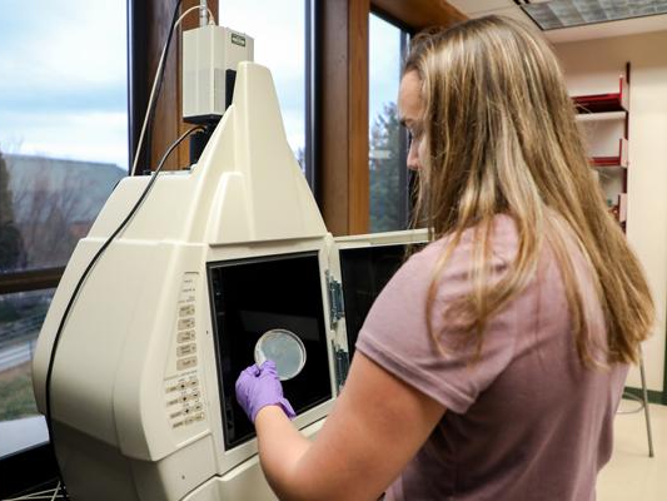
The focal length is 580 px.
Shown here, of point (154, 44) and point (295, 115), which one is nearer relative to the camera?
point (154, 44)

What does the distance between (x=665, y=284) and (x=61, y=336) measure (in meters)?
3.93

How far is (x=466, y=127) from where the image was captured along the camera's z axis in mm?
729

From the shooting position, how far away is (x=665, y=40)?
3.72 m

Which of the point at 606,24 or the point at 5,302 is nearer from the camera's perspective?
the point at 5,302

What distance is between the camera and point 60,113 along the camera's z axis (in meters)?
1.40

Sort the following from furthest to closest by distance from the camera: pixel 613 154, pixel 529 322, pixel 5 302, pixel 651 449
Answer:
pixel 613 154 > pixel 651 449 > pixel 5 302 > pixel 529 322

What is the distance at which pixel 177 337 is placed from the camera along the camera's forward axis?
83 centimetres

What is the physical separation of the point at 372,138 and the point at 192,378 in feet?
6.58

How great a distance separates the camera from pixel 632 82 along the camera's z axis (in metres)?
3.85

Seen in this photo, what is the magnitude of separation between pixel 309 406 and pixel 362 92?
58.6 inches

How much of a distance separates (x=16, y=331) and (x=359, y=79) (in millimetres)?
1492

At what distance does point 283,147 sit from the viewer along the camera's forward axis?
1072 mm

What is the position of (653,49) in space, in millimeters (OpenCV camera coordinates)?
(2097, -1314, 3758)

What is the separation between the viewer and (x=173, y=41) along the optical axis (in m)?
1.42

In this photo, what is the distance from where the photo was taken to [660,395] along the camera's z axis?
3870 millimetres

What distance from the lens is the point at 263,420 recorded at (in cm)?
84

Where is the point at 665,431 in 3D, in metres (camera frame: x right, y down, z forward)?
(1.99, 1.08, 3.44)

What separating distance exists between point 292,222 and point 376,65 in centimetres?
182

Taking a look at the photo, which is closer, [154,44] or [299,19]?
[154,44]

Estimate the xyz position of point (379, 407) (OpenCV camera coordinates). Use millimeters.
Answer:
(51, 172, 633)

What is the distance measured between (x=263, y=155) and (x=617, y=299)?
24.0 inches

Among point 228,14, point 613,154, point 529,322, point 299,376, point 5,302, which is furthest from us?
point 613,154
